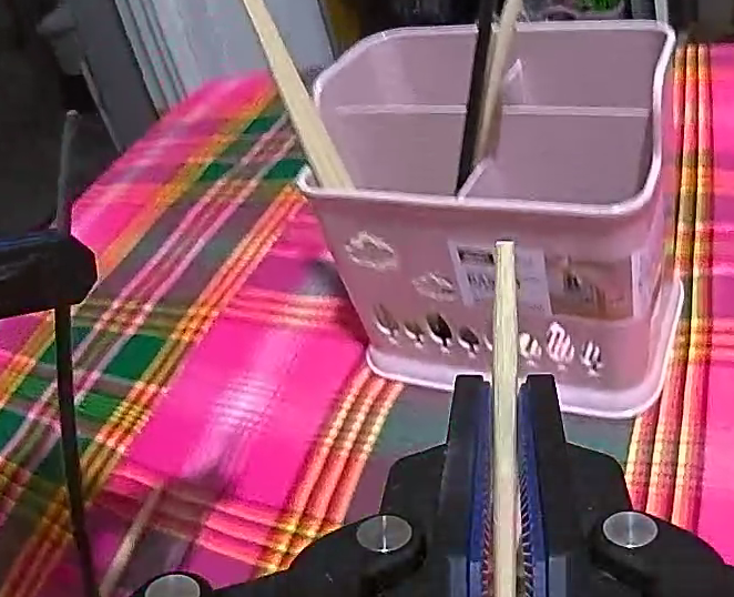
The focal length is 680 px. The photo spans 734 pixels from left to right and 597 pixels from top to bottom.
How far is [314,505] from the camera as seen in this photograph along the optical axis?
293mm

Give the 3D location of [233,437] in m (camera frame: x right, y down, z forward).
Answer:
(-0.069, 0.070, 0.336)

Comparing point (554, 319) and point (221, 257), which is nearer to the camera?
point (554, 319)

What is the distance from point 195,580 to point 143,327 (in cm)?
37.4

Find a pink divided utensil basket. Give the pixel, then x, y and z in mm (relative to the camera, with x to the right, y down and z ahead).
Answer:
(501, 204), at (47, -32, 232)

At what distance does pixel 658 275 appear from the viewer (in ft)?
0.862

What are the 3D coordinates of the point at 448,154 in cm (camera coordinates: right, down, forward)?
(3.4, -6.1, 28.5)

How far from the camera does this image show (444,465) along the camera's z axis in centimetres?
9.7

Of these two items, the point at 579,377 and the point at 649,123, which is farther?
the point at 579,377

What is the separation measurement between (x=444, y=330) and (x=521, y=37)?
0.444 feet

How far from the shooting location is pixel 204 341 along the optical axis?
1.312 ft

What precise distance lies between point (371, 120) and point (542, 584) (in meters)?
0.249

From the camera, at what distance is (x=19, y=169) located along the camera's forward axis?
2.712 m

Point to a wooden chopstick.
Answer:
[503,326]

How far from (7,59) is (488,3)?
3.160 m

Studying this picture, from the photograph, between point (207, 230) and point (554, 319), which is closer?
point (554, 319)

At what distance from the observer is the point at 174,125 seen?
0.681 meters

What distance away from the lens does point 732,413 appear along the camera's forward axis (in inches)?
10.11

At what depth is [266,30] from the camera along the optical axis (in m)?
0.267
